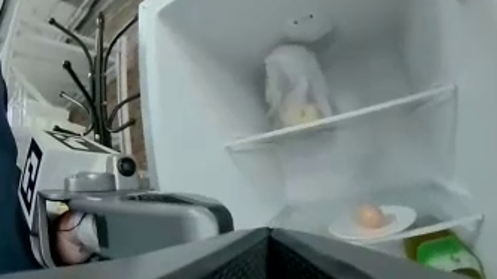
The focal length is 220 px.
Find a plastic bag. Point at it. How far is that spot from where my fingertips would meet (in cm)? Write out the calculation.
Where the fingertips would meet: at (263, 228), depth ~ 10.7 cm
Plastic bag: at (296, 88), depth ~ 47.7 cm
Ahead = object depth - fingertip depth = 47.7 - 10.7 = 37.0 cm
Right of the fingertips ~ 4.8 cm
Down from the fingertips ~ -12.5 cm
Total distance = sqrt(ahead**2 + right**2 + down**2) = sqrt(37.0**2 + 4.8**2 + (-12.5)**2) = 39.3 cm
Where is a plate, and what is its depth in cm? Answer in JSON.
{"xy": [345, 229], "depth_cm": 36.0}
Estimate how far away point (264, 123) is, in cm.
62.8
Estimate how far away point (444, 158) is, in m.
0.39
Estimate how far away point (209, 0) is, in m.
0.32
